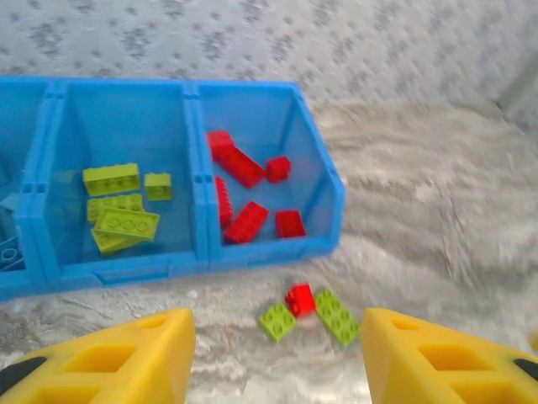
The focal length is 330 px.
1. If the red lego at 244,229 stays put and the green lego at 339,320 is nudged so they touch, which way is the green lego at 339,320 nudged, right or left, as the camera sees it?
left
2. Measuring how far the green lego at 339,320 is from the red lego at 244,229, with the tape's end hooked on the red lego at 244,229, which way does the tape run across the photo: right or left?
right
